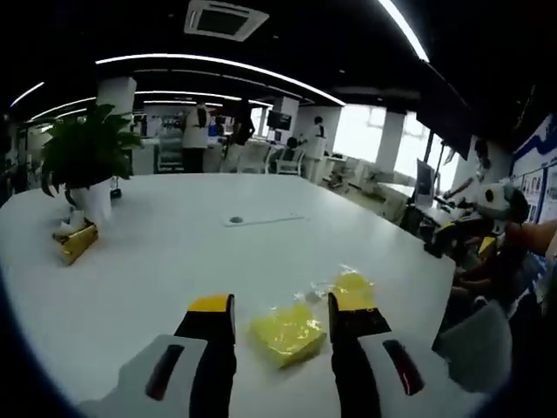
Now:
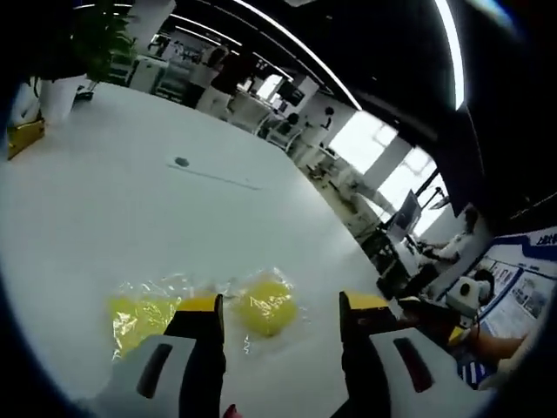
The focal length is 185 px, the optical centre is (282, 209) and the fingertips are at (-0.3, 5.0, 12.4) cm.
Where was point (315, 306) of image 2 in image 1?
[382, 280]
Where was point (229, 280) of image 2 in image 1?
[318, 284]
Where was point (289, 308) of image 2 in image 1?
[365, 288]
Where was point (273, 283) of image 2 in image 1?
[347, 274]
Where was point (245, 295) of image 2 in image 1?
[334, 288]
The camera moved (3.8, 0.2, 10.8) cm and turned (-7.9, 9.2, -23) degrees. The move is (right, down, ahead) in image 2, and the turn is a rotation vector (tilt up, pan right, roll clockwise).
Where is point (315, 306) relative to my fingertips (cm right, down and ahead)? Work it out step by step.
In image 1: (382, 280)
Lens distortion: too large to triangulate
Depth by eye ≈ 32.7 cm
Right of the camera ≈ 6.6 cm
Down from the camera ≈ 19.3 cm
Offset = (right, down, depth) - fingertips = (6.6, 19.3, 32.7) - (-0.3, 5.0, 12.4) = (6.9, 14.3, 20.3) cm
Between the fingers? no
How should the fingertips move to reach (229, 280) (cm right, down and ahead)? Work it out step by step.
In image 1: (318, 284)
Lens distortion: too large to triangulate
Depth by eye ≈ 26.1 cm
Right of the camera ≈ -8.1 cm
Down from the camera ≈ 11.0 cm
Offset = (right, down, depth) - fingertips = (-8.1, 11.0, 26.1) - (-0.3, 5.0, 12.4) = (-7.8, 6.0, 13.7) cm
Between the fingers? no
